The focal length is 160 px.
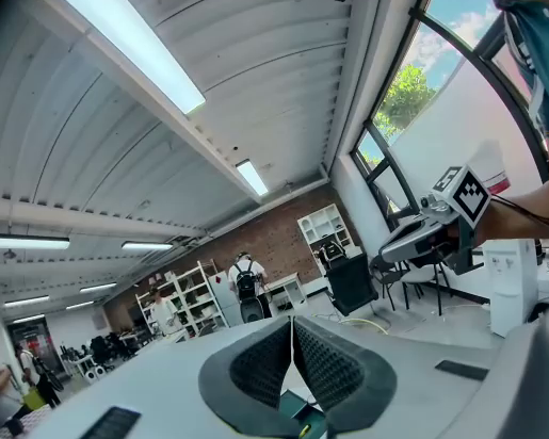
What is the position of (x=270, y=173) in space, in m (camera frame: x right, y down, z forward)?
(-0.153, -1.540, 5.290)

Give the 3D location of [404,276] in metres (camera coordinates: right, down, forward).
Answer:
(2.613, 1.112, 2.491)

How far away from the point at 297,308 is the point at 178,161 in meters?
6.045

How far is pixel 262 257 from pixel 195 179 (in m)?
4.208

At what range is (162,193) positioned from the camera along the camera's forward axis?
3725 millimetres

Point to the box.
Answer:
[292, 407]

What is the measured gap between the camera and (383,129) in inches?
125.94

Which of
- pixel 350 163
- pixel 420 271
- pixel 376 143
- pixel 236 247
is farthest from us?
pixel 236 247

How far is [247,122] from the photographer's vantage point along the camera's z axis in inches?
119.57

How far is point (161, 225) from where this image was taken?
5.006 meters

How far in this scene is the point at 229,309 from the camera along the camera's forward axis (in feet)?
18.435

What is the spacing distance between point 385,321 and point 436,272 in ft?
4.884

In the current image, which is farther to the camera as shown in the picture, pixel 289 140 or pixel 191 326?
pixel 191 326

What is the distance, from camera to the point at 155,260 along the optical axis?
6.766 meters

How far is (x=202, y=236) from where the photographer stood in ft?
23.046

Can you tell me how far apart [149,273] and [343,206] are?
1018.2cm

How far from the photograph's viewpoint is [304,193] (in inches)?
269.23

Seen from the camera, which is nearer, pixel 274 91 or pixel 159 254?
pixel 274 91
